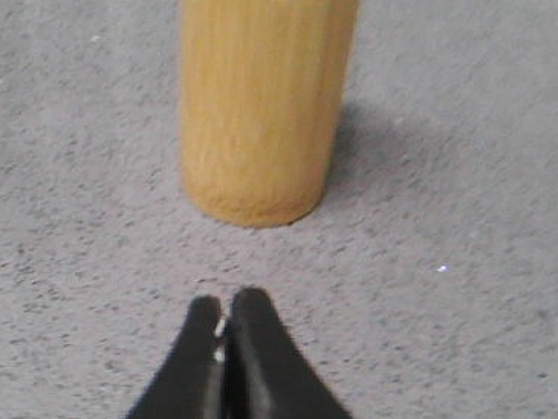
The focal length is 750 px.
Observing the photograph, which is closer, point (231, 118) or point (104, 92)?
point (231, 118)

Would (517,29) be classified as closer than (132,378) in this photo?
No

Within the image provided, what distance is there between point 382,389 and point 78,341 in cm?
12.5

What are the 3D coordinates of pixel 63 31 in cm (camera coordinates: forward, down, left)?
(48.1, -11.7, 14.2)

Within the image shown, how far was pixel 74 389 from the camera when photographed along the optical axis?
297 millimetres

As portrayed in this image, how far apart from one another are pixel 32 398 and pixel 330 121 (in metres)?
0.173

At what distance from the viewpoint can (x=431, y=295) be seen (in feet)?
1.157

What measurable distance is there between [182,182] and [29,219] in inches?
3.00

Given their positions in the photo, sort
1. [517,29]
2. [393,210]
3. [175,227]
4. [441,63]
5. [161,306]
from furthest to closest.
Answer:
[517,29] → [441,63] → [393,210] → [175,227] → [161,306]

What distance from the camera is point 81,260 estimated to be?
34.3 cm

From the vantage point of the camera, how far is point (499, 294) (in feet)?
1.175

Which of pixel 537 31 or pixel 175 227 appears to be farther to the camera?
pixel 537 31

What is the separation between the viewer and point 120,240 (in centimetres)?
35.4

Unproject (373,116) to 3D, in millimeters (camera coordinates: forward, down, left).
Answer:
(448, -55, -56)

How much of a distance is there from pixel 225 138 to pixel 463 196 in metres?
0.144

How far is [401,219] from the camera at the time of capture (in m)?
0.387

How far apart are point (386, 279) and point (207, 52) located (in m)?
0.136

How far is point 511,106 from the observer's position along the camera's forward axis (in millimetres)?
471

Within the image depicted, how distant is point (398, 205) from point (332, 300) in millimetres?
76

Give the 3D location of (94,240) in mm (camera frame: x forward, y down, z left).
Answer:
(352, 15, 87)

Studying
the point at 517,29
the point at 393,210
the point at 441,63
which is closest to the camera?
the point at 393,210

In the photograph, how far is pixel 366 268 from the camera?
14.19 inches

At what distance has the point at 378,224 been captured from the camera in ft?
1.256
